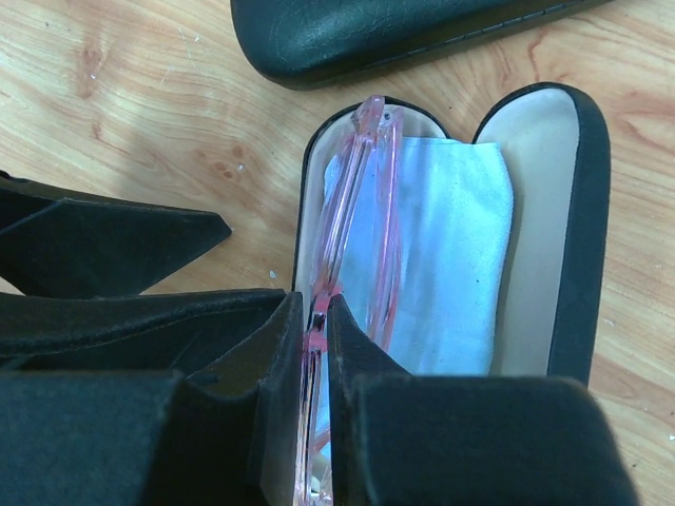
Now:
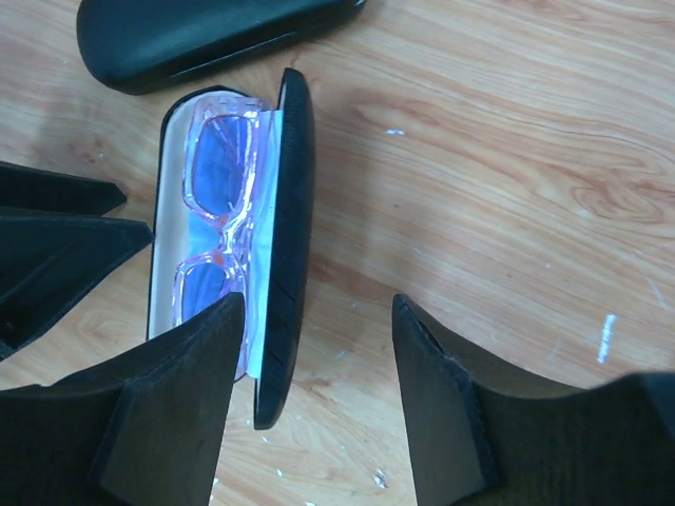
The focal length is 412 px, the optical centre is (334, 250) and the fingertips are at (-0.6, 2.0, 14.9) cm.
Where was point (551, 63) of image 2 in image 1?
out of view
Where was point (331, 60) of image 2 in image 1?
[595, 46]
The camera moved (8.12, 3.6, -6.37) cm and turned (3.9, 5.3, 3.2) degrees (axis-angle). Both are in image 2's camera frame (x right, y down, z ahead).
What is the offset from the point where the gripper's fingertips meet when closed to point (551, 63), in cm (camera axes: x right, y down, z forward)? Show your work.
Same point in image 1: out of view, so can't triangulate
Estimated depth ≈ 21.5 cm
Right of the camera ≈ 11.5 cm
Down from the camera ≈ -9.9 cm
Offset = (right, down, depth) − fingertips = (11.5, -9.9, 21.5) − (-0.6, 2.0, 14.9) = (12.1, -11.9, 6.6) cm
Between the fingers? no
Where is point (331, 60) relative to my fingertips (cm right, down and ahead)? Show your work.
Same point in image 1: (595, 46)
Lens distortion: small
With the camera's turn undone = (595, 46) rotated by (-3.9, -5.3, -3.2) degrees = (528, 77)
Disparity in x = 528 − 331 = 197 px
Pixels from centre = 528 − 334 = 194 px
Depth = (focal length × move right − pixels from centre × move ahead) / disparity = (412 × 8.12 − 194 × (-6.37)) / 197 = (3345.44 − (-1235.78)) / 197 = 4581.22 / 197 = 23.3 cm
Right of the camera = (x − centre x) × depth / focal length = (331 − 334) × 23.3 / 412 = -0.2 cm
Down from the camera = (y − centre y) × depth / focal length = (60 − 250) × 23.3 / 412 = -10.7 cm
Offset = (right, down, depth) − fingertips = (-0.2, -10.7, 23.3) − (-0.6, 2.0, 14.9) = (0.4, -12.7, 8.4) cm
Between the fingers? no
